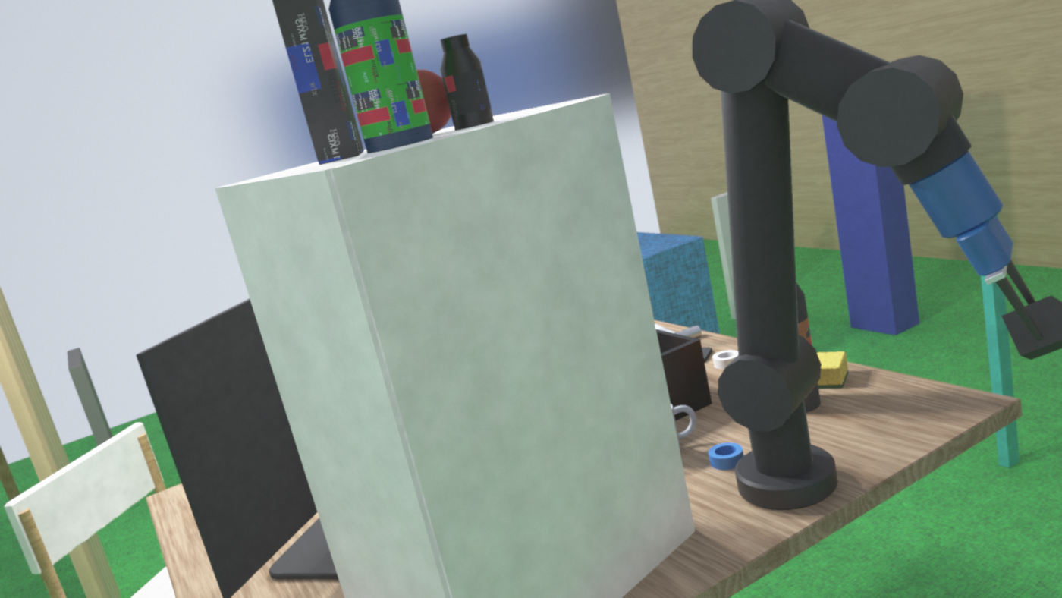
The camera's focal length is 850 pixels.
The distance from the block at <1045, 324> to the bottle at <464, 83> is 66.1 cm.
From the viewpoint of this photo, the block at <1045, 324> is 88.6 cm away.
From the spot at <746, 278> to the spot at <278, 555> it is 81.3 cm.
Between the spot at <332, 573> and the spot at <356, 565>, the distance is 27.6 cm.
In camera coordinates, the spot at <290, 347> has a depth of 87.2 cm.
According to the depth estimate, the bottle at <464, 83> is 90.9 cm from the camera.
